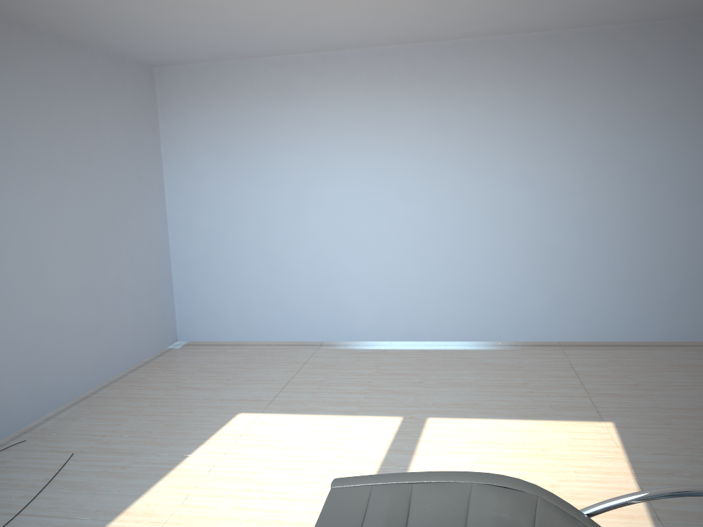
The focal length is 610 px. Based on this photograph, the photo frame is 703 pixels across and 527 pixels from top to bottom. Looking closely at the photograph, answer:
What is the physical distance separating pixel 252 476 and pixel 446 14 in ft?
12.1

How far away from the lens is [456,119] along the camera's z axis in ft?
19.0

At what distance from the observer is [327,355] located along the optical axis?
19.5 feet

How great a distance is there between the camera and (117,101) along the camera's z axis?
5.58 metres

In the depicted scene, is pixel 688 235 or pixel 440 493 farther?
pixel 688 235

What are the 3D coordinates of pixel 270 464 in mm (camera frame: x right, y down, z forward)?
(-483, 1202, 3646)

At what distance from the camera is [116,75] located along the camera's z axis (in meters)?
5.58

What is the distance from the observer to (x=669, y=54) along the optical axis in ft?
17.6

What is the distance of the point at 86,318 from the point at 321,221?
7.77 ft

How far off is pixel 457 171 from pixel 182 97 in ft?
9.51

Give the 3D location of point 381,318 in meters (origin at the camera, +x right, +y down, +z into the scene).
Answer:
(0.30, 0.56, 6.18)

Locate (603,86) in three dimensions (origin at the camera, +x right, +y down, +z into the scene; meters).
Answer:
(2.28, -1.60, 5.51)

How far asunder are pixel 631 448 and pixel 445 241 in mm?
2780

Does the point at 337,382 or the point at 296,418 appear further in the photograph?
the point at 337,382

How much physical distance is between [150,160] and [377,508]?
5160 mm

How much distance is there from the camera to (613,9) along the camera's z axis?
4919 mm

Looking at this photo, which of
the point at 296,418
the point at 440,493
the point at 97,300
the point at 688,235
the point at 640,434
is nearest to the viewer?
the point at 440,493

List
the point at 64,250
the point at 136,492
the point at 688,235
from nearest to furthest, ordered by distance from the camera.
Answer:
1. the point at 136,492
2. the point at 64,250
3. the point at 688,235

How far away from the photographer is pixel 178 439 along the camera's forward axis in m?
4.08

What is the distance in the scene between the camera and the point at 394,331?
6.17 meters

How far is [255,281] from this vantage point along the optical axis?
6379 millimetres

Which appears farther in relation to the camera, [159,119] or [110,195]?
[159,119]

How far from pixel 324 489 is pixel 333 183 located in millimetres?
3440
